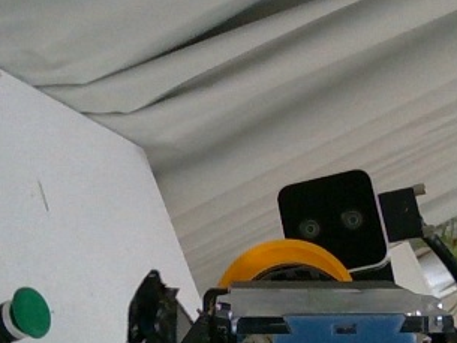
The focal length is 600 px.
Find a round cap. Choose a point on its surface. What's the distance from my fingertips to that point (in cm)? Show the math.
Where the fingertips would meet: pixel (314, 316), depth: about 10.2 cm
Round cap: pixel (29, 309), depth: about 42.0 cm
Forward = object depth - fingertip depth = 42.0 - 10.2 = 31.8 cm
Right of the fingertips: about -17.4 cm
Down from the fingertips: about 6.3 cm
Straight-line distance = sqrt(forward^2 + right^2 + down^2) = sqrt(31.8^2 + (-17.4)^2 + 6.3^2) = 36.8 cm
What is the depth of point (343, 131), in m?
1.053
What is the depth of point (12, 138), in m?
0.654
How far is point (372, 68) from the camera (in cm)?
100.5
